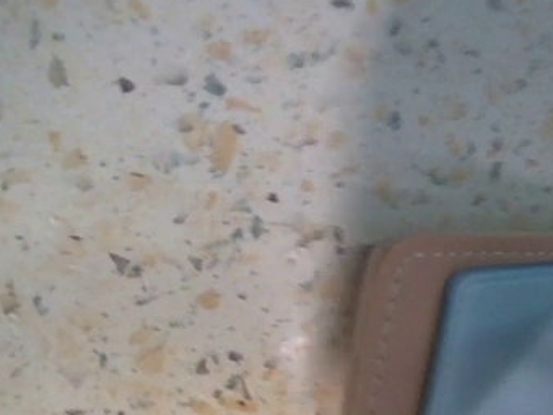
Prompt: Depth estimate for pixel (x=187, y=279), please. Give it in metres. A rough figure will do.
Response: Depth: 0.08 metres.

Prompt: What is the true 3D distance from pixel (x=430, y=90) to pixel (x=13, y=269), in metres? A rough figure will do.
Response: Somewhere around 0.06 metres.

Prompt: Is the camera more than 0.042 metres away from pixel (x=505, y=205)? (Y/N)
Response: Y

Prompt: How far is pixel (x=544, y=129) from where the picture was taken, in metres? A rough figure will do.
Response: Approximately 0.10 metres.

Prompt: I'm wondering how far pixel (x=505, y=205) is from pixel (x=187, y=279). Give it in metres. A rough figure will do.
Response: roughly 0.05 metres

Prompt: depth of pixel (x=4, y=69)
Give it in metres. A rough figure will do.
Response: The camera is 0.07 metres from pixel (x=4, y=69).

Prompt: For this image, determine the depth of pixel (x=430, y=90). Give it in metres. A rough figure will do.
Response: It's 0.09 metres away.

